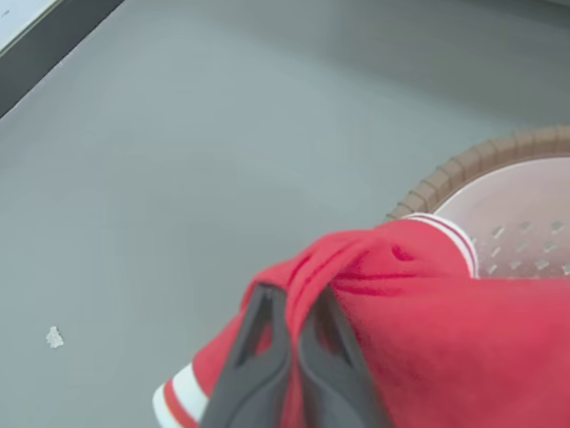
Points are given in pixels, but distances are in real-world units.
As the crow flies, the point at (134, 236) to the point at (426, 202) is 0.286 m.
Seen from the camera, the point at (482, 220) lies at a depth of 0.209 m.
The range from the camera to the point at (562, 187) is 0.197 m.
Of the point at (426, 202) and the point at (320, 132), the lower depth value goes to the point at (426, 202).
